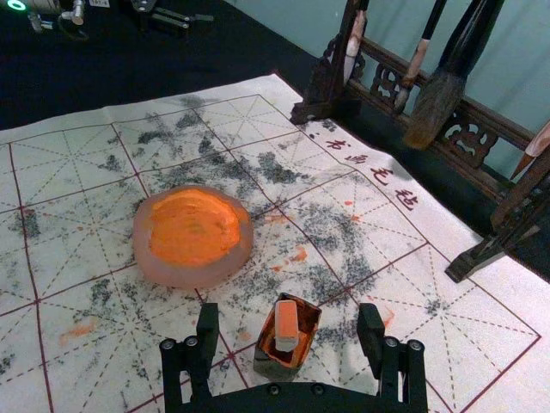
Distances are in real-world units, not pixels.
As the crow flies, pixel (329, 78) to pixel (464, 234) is 8.8 inches.
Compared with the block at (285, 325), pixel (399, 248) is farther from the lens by 5.6 inches.
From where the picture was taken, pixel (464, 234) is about 12.1 inches away.
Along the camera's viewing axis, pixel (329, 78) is 15.6 inches out.
